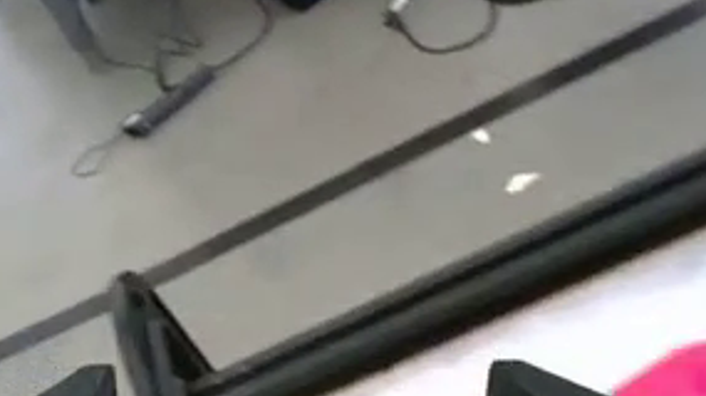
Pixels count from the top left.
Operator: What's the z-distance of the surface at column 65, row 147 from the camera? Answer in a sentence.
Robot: Measured from the camera, the surface at column 65, row 147 is 227.0 cm away.
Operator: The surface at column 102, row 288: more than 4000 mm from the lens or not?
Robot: No
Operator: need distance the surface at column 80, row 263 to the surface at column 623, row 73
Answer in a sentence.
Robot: The distance of the surface at column 80, row 263 from the surface at column 623, row 73 is about 124.2 cm.
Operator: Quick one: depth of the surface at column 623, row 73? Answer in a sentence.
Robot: The surface at column 623, row 73 is at a depth of 166.5 cm.
